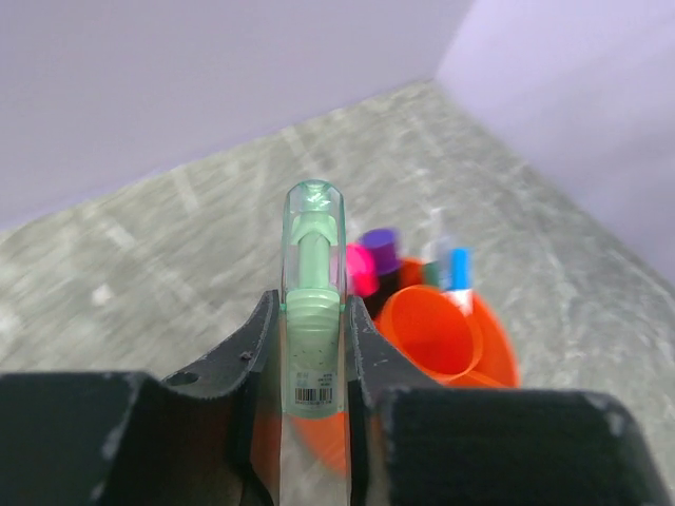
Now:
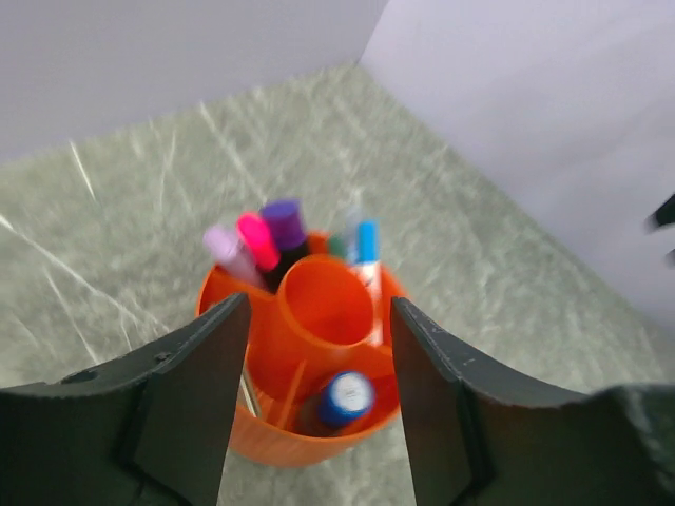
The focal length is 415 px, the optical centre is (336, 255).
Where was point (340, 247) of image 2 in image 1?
[432, 273]
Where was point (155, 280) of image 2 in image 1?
[250, 296]
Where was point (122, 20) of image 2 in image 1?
[229, 55]
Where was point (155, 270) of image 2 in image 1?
[251, 285]
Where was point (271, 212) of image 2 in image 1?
[371, 241]
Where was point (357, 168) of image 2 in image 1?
[434, 187]
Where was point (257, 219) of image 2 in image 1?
[360, 249]
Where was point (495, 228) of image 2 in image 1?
[576, 249]
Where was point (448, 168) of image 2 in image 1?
[526, 186]
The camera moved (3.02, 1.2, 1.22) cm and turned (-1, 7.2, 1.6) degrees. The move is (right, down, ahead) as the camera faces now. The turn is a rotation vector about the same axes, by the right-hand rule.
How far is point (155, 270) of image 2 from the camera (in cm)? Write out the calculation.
Same point in image 1: (251, 285)
Lens distortion: small
With the camera's turn undone = (251, 285) rotated by (1, -7.2, -1.6) degrees = (196, 282)
Shift in x = 196 − 155 = 41 px
Pixels from centre = 196 − 336 = -140 px
Depth = (focal length × move right − pixels from centre × move ahead) ÷ shift = (415 × 3.02 − (-140) × 1.22) ÷ 41 = (1253.3 − (-170.8)) ÷ 41 = 1424.1 ÷ 41 = 34.7 cm
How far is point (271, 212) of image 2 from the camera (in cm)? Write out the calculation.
Same point in image 1: (371, 241)
Lens distortion: small
With the camera's turn undone = (371, 241) rotated by (1, -7.2, -1.6) degrees = (318, 234)
Shift in x = 318 − 271 = 47 px
Pixels from centre = 318 − 336 = -18 px
Depth = (focal length × move right − pixels from centre × move ahead) ÷ shift = (415 × 3.02 − (-18) × 1.22) ÷ 47 = (1253.3 − (-21.96)) ÷ 47 = 1275.26 ÷ 47 = 27.1 cm
